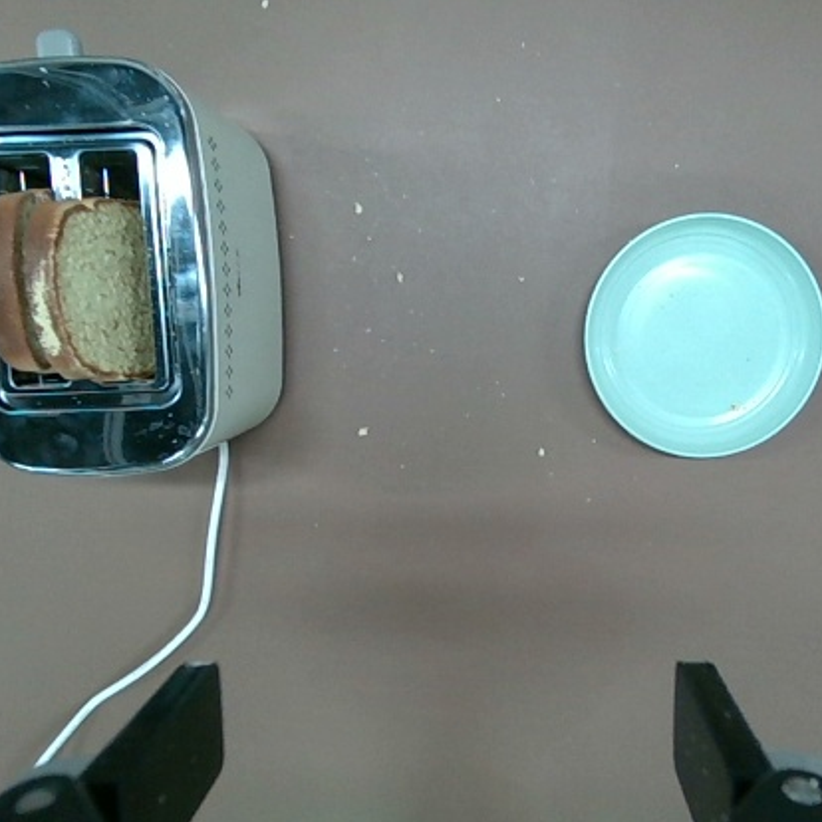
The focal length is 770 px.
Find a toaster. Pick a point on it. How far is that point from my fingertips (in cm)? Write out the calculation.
Where the fingertips would meet: pixel (450, 678), depth ~ 16.4 cm
Toaster: pixel (70, 122), depth ~ 44.7 cm
Forward = object depth - fingertip depth = 44.7 - 16.4 = 28.3 cm
Right of the fingertips ~ -24.0 cm
Down from the fingertips ~ -21.8 cm
Distance = sqrt(forward**2 + right**2 + down**2) = sqrt(28.3**2 + (-24.0)**2 + (-21.8)**2) = 43.0 cm
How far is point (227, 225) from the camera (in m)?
0.504
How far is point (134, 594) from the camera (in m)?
0.666
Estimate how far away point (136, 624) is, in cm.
66.9
